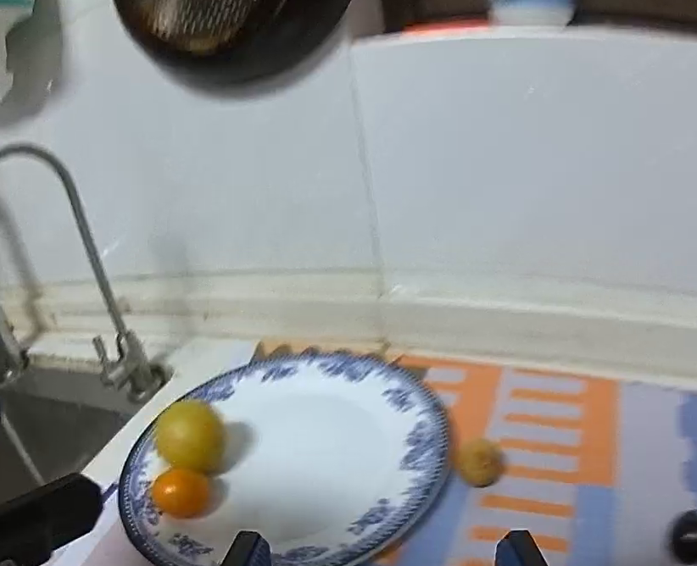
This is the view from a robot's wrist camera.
What's the depth of the spot at (409, 27) in this frame? Round it.
Answer: 39 cm.
Between the spot at (326, 241) and the spot at (593, 53), what's closest to the camera?
Answer: The spot at (593, 53).
Which is at a greater distance from the camera, the spot at (30, 195) or the spot at (126, 436)?
Answer: The spot at (30, 195).
Estimate how far from the lens the spot at (215, 80) is. Round it.
Answer: 39 cm.
How far from the spot at (409, 27) is the spot at (30, 195)? Round it.
Answer: 48 cm.
If I'm looking through this camera, how far away is the spot at (323, 176)? Round it.
Answer: 41 cm.
